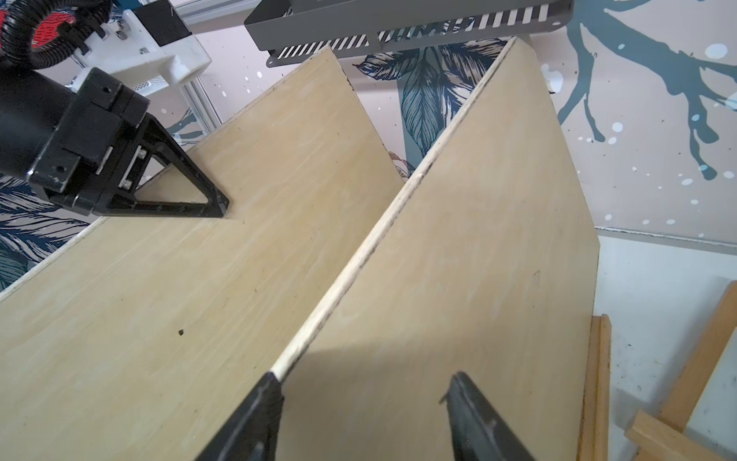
point (661, 39) range from camera: 36.0 centimeters.
point (711, 245) depth value: 45.8 centimeters.
depth reading for point (581, 377): 32.1 centimeters.
point (580, 122) distance to camera: 45.4 centimeters.
measured distance point (238, 279) to point (580, 122): 51.8 centimeters.
point (238, 279) camera distance: 25.7 centimeters.
